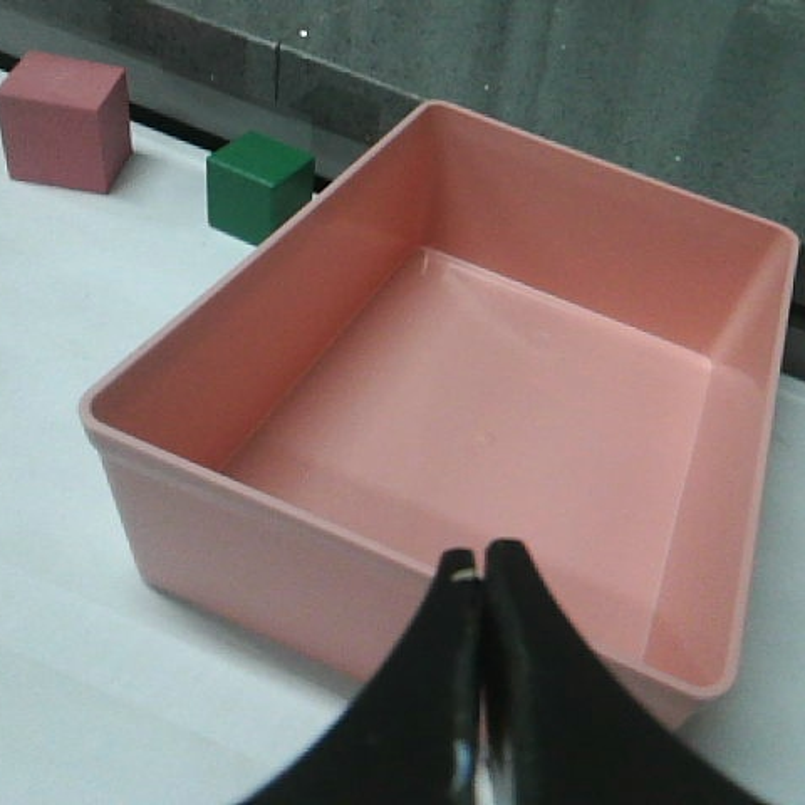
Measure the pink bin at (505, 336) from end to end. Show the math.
Real size ≈ 25.5 cm
Edge pixels: (140, 349), (766, 447)
Size in the image = √((766 − 140)² + (447 − 349)²) = 634 px
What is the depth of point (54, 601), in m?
0.34
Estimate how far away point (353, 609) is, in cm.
30.0
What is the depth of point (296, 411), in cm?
43.8
